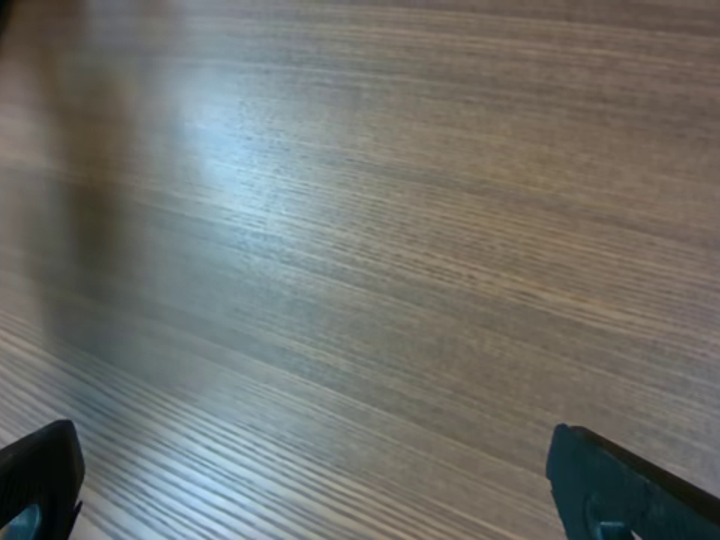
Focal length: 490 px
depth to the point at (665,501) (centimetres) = 7
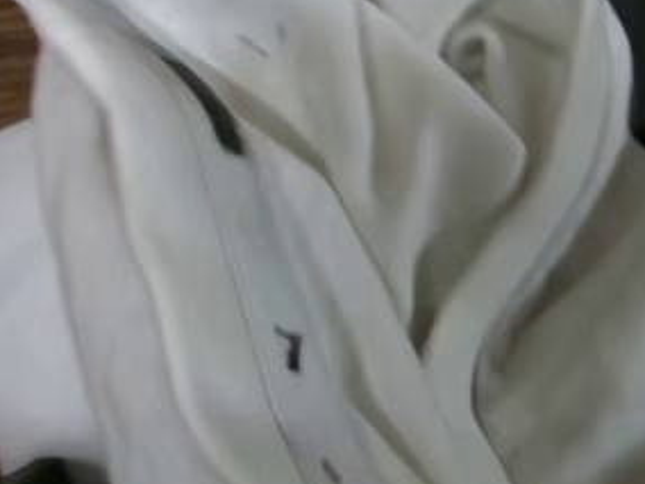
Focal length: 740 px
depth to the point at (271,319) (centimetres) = 8
